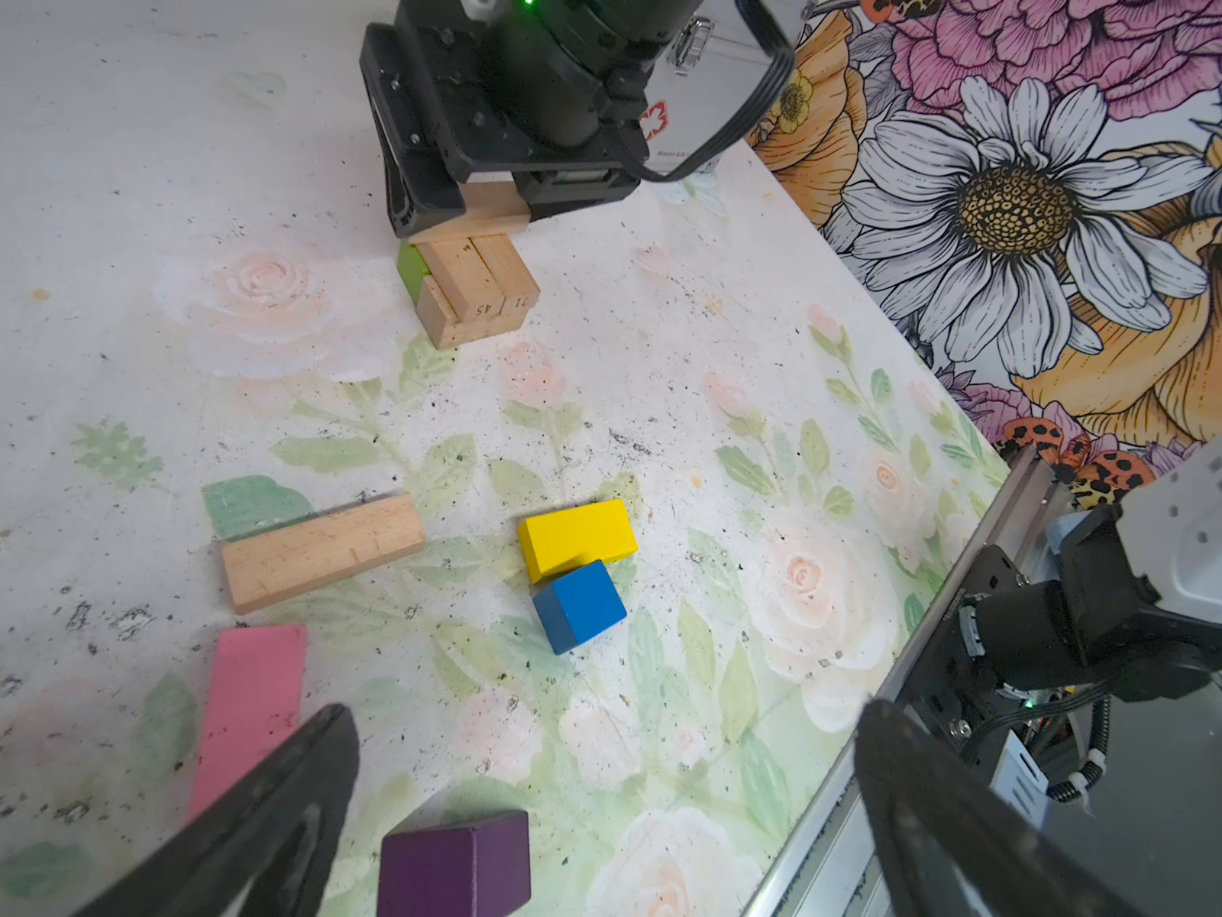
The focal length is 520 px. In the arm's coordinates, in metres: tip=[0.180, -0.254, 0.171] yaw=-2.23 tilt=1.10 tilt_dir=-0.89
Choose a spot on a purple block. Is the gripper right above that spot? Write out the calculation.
Purple block: at (453, 866)
Spot straight below the gripper: (446, 781)
Offset right in the image ≈ 0.003 m
Offset up in the image ≈ -0.025 m
Image right, in the arm's axes = (cos(yaw), sin(yaw)) = (cos(-2.23), sin(-2.23)) = (-0.612, -0.790)
Image up, in the arm's axes = (-sin(yaw), cos(yaw)) = (0.790, -0.612)
Move = offset right × image right + offset up × image up = 0.003 × (-0.612, -0.790) + (-0.025) × (0.790, -0.612) = (-0.022, 0.013) m
Goal = tip + move = (0.180, -0.254) + (-0.022, 0.013) = (0.158, -0.241) m
Length of the move = √((-0.022)² + 0.013²) = 0.026 m
Lined up (within 0.02 m)? 0.026 ≥ 0.02, so no
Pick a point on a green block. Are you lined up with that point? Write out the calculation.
Green block: at (412, 267)
Spot straight below the gripper: (446, 781)
Offset right in the image ≈ -0.064 m
Offset up in the image ≈ 0.240 m
Image right, in the arm's axes = (cos(yaw), sin(yaw)) = (cos(-2.23), sin(-2.23)) = (-0.612, -0.790)
Image up, in the arm's axes = (-sin(yaw), cos(yaw)) = (0.790, -0.612)
Move = offset right × image right + offset up × image up = -0.064 × (-0.612, -0.790) + 0.240 × (0.790, -0.612) = (0.229, -0.096) m
Goal = tip + move = (0.180, -0.254) + (0.229, -0.096) = (0.409, -0.350) m
Length of the move = √(0.229² + (-0.096)²) = 0.248 m
Lined up (within 0.02 m)? 0.248 ≥ 0.02, so no
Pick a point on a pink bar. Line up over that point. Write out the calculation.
Pink bar: at (254, 698)
Spot straight below the gripper: (446, 781)
Offset right in the image ≈ -0.075 m
Offset up in the image ≈ 0.023 m
Image right, in the arm's axes = (cos(yaw), sin(yaw)) = (cos(-2.23), sin(-2.23)) = (-0.612, -0.790)
Image up, in the arm's axes = (-sin(yaw), cos(yaw)) = (0.790, -0.612)
Move = offset right × image right + offset up × image up = -0.075 × (-0.612, -0.790) + 0.023 × (0.790, -0.612) = (0.064, 0.045) m
Goal = tip + move = (0.180, -0.254) + (0.064, 0.045) = (0.244, -0.209) m
Length of the move = √(0.064² + 0.045²) = 0.078 m
Lined up already (within 0.02 m)? 0.078 ≥ 0.02, so no
